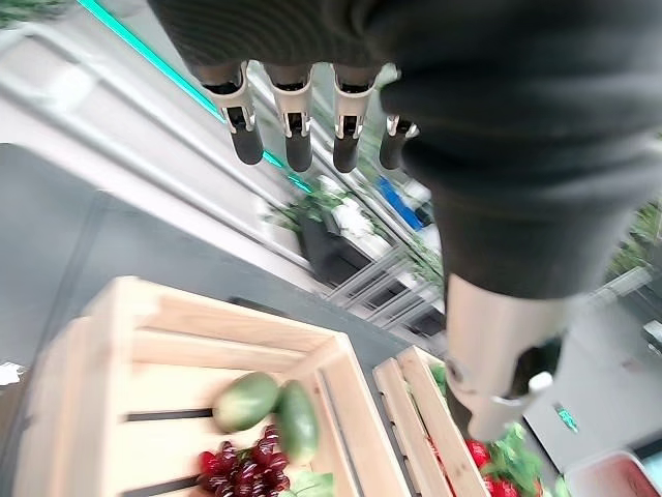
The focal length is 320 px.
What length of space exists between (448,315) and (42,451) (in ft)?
0.962

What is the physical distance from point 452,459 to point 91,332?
58.0 cm

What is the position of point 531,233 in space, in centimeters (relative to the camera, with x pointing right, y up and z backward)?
(3.7, 0.6, -6.2)

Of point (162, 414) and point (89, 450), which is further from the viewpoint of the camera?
point (162, 414)

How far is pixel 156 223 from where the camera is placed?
52.1 centimetres

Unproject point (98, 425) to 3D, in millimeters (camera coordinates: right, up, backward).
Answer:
(-149, -98, -201)

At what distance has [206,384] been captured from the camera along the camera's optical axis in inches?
15.00

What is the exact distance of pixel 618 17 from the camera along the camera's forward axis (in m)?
0.041

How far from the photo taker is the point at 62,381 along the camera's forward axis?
0.813 ft

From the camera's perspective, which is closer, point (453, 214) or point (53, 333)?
point (453, 214)

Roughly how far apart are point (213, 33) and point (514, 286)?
8.8cm

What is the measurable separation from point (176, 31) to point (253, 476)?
0.364 m

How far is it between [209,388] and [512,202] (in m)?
0.402

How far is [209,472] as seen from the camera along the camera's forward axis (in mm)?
316

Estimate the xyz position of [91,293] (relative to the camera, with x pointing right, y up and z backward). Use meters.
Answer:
(-0.279, -0.030, -0.367)

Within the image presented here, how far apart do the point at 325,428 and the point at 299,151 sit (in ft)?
1.191

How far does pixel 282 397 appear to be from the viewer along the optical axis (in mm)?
413

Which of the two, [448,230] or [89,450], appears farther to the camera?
[89,450]

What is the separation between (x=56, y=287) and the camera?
34.4 centimetres

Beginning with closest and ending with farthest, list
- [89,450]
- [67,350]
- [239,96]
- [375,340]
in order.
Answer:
[239,96] < [89,450] < [67,350] < [375,340]

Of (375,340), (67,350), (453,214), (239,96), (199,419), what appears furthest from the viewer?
(375,340)

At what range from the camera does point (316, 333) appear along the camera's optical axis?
43.9 centimetres

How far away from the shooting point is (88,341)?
0.829ft
